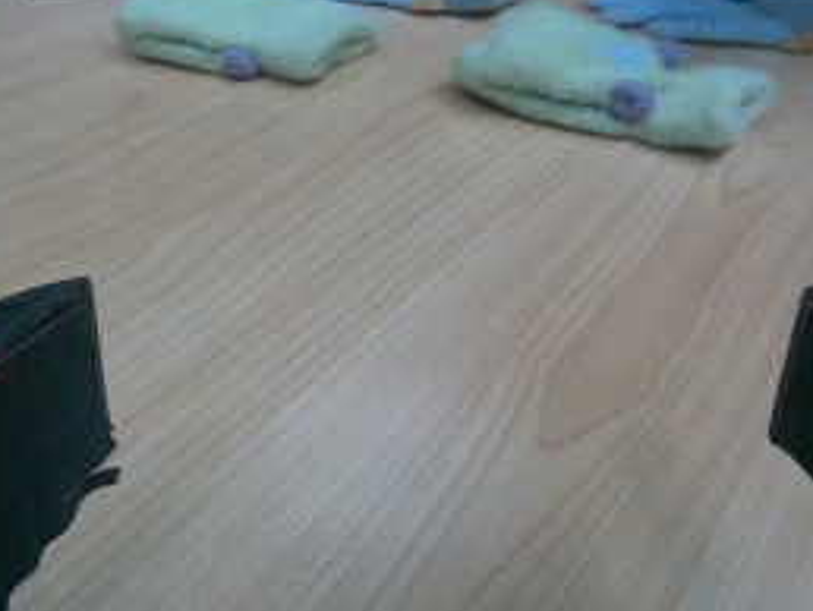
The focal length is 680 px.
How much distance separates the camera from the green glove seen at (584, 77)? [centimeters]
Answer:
25.8
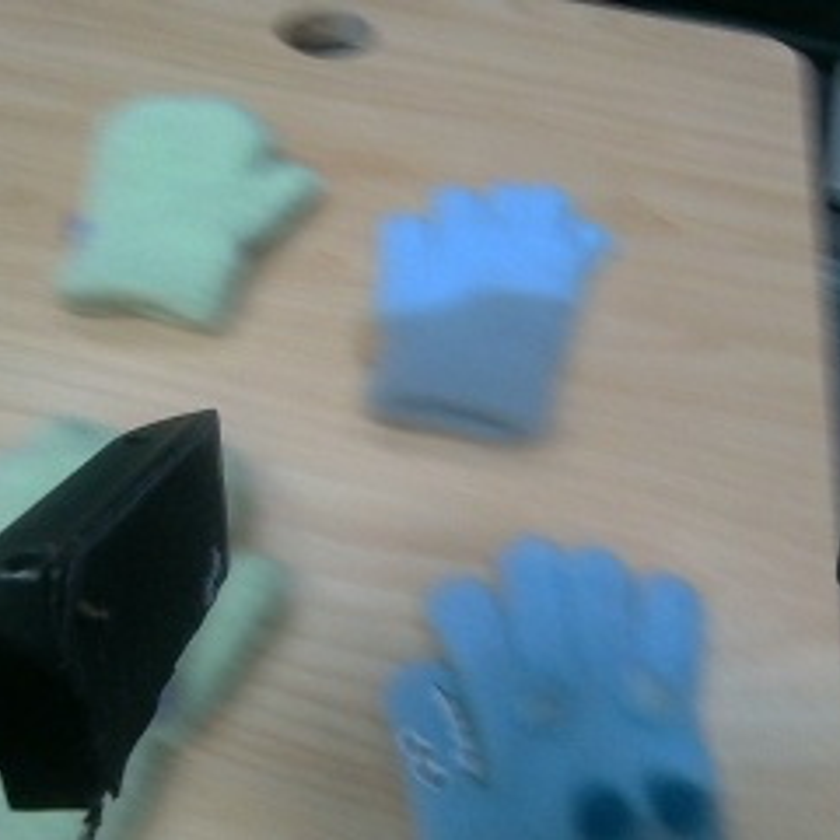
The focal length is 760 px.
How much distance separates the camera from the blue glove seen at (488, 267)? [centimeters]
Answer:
27.3
